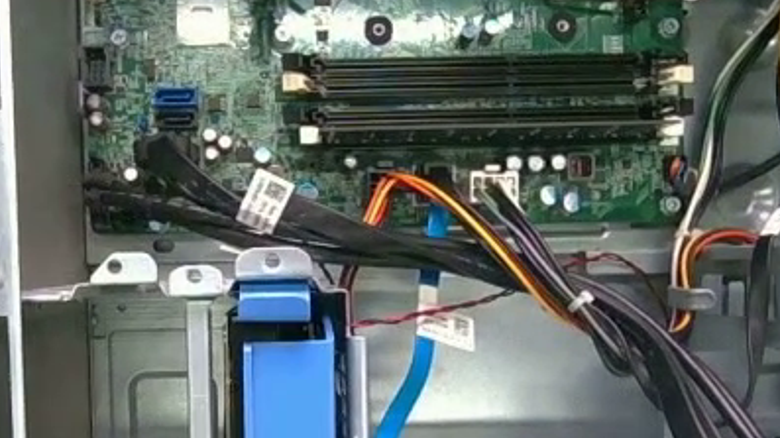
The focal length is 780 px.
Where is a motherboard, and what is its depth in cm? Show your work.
Pixel: (315, 4)
Edge pixels: (83, 19), (682, 19)
Span in the image = 682 - 83 = 599 px
Physical span ≈ 24.5 cm
Depth = focal length * physical span / span in the image = 780 * 24.5 / 599 = 31.9 cm
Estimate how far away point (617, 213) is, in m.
0.320
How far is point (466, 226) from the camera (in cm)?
27.2
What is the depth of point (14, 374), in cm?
17.1
